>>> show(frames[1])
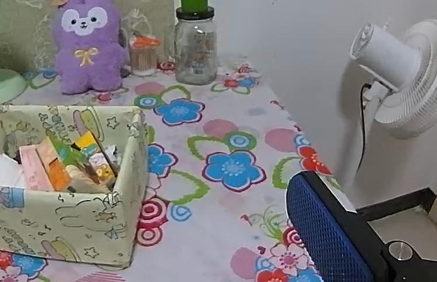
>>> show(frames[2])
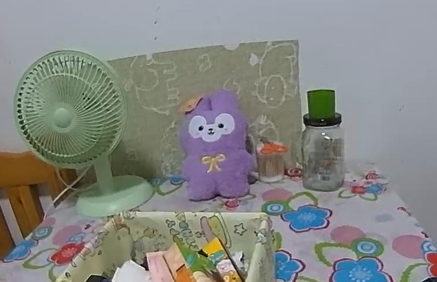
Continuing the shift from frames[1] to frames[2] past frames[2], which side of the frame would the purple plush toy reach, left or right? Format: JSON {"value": "right"}
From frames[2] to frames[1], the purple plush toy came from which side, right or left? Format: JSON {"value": "right"}
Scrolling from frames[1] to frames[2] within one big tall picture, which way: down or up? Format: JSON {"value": "up"}
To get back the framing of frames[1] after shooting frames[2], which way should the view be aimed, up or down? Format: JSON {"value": "down"}
